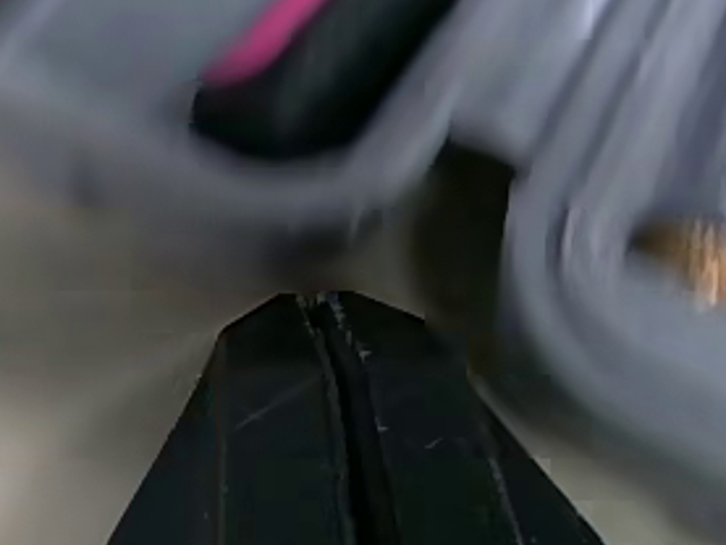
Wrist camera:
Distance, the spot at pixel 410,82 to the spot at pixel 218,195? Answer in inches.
0.9 in
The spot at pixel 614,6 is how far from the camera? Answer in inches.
4.1 in
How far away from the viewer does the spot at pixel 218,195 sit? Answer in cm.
9.2 cm
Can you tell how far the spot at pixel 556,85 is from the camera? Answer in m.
0.099 m
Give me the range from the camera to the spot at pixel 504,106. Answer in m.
0.097 m
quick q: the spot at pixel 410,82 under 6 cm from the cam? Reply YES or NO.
NO
